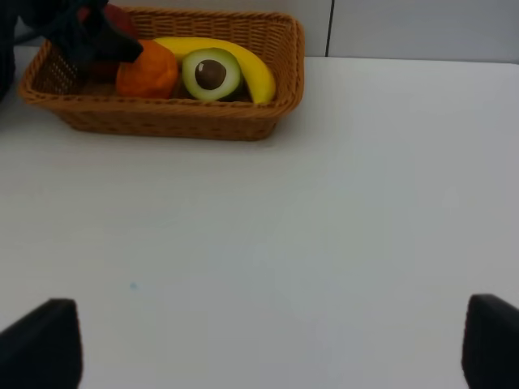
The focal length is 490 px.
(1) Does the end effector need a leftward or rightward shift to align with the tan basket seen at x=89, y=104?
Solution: left
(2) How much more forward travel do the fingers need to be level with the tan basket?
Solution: 0.391 metres
